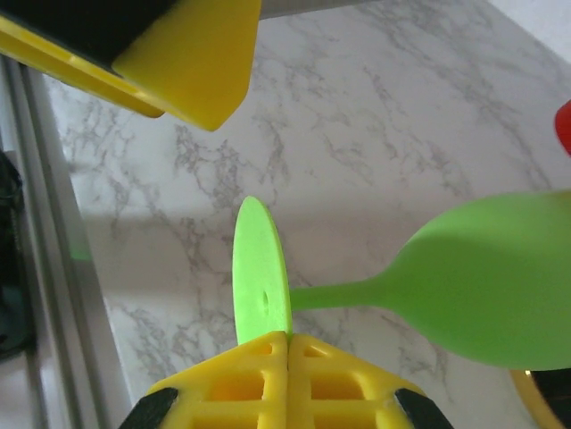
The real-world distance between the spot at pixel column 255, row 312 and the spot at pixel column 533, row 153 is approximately 44.1cm.
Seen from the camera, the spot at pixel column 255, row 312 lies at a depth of 13.2cm.
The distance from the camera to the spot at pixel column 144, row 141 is 36.0cm.
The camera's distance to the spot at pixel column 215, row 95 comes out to 7.8cm.
